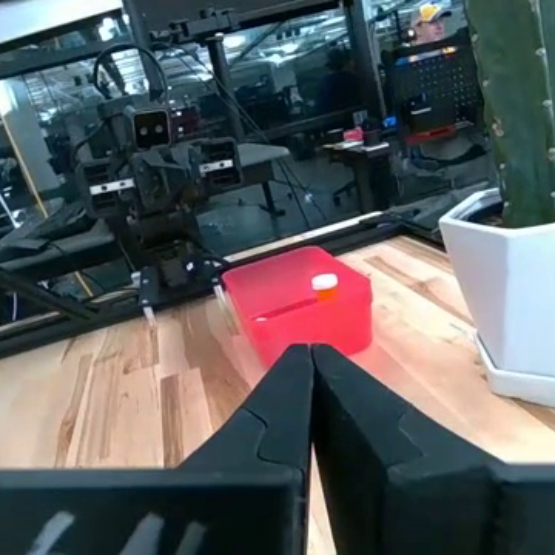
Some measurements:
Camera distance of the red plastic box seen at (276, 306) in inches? The depth is 25.3 in.
